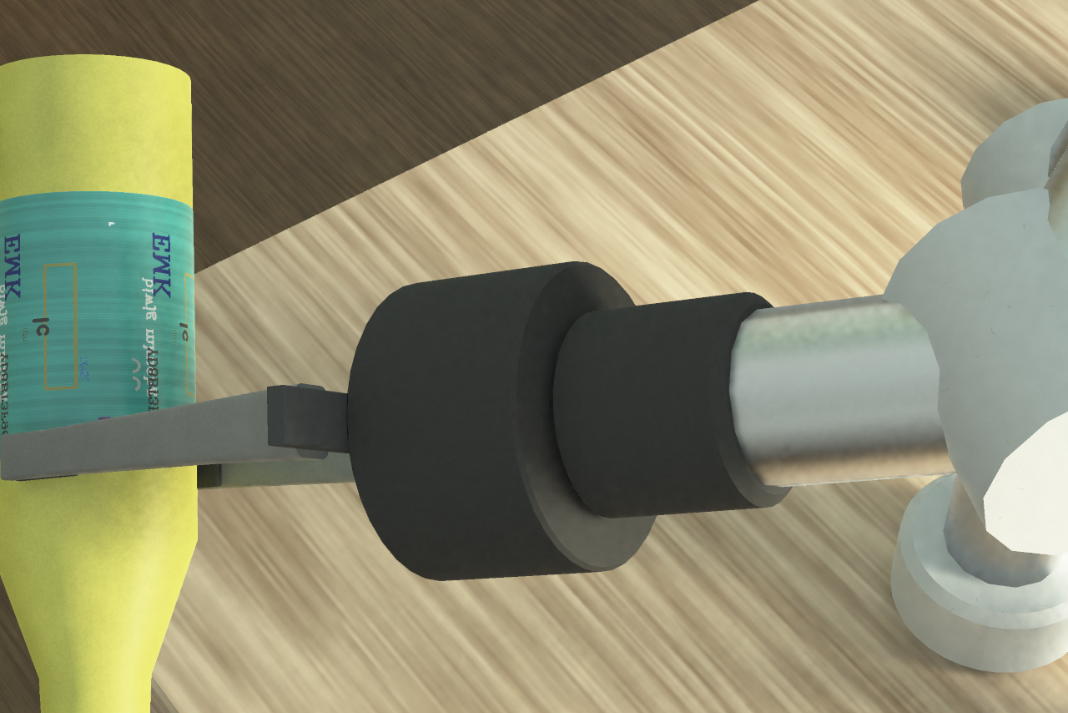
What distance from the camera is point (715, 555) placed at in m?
0.876

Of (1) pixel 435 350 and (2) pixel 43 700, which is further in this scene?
(2) pixel 43 700

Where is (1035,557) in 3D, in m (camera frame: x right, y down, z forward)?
(0.177, 0.071, 0.813)

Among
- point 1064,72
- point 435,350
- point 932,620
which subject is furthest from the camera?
point 1064,72

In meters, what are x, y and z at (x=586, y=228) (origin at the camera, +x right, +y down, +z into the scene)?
(0.022, -0.055, 0.994)

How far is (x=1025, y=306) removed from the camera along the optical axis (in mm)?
505

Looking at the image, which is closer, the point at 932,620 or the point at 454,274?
the point at 932,620

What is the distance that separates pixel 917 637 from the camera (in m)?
0.846

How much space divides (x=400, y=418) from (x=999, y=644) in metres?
0.334

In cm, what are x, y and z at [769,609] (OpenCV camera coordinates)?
(8.8, 9.4, 86.0)

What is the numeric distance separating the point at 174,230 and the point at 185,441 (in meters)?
0.097

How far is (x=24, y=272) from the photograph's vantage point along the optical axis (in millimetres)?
657

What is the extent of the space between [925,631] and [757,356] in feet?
1.069

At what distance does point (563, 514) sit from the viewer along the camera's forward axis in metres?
0.569

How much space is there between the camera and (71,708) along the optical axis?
65.2 cm

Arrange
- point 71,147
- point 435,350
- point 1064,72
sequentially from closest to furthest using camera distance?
point 435,350, point 71,147, point 1064,72

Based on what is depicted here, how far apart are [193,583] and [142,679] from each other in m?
0.205

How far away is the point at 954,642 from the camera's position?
83.2 cm

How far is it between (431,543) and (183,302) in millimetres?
135

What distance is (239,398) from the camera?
58.6 centimetres

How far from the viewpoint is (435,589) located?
2.837 ft

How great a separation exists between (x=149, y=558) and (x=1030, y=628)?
1.086 feet

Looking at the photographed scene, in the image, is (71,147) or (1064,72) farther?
(1064,72)
